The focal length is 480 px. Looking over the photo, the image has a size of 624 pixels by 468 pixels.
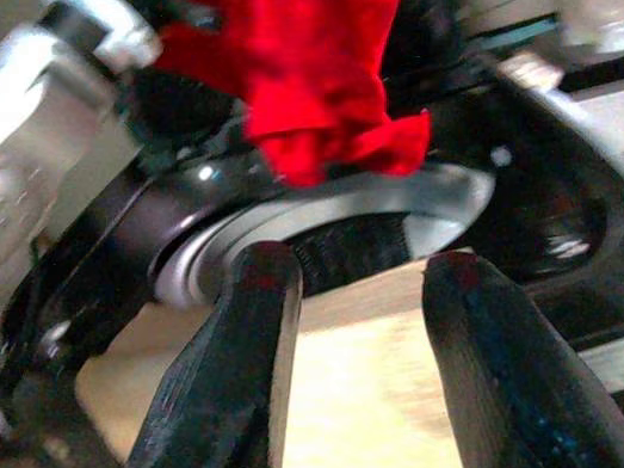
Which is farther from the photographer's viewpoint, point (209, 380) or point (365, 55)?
point (365, 55)

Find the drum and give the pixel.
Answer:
(337,221)

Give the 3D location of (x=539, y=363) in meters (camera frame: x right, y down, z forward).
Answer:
(0.030, 0.017, 0.063)

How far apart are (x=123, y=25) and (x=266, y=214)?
0.46 metres

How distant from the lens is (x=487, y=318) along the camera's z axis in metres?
0.07

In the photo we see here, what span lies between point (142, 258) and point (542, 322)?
605 mm

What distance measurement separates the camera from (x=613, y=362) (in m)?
0.31

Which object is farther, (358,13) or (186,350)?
(358,13)

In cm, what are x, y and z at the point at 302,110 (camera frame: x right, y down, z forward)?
(-0.7, -8.6, 33.3)

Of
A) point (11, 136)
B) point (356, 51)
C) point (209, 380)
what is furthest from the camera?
point (356, 51)

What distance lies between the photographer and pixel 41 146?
0.768 feet

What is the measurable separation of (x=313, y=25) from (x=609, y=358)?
0.934 ft

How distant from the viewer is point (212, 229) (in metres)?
0.68

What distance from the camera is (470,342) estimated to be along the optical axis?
71 mm

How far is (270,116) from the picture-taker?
13.27 inches

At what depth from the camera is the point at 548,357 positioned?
6.4 centimetres

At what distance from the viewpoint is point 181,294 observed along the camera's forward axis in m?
0.65
